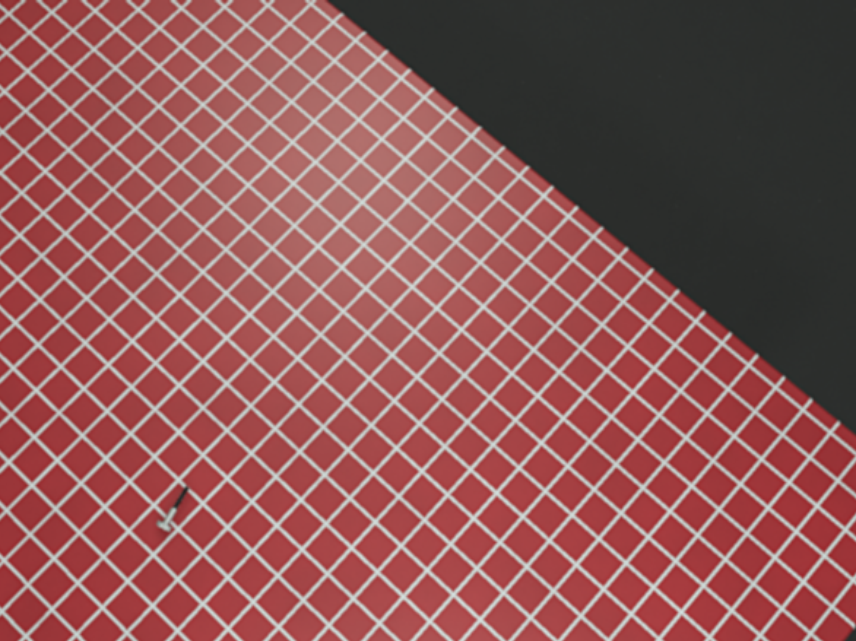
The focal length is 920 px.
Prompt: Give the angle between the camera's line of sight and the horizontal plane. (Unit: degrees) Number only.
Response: 72

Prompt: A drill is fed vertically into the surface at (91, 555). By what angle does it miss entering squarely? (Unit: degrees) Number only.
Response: 0

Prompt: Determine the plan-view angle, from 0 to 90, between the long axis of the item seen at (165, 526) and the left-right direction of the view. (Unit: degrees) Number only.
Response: 62

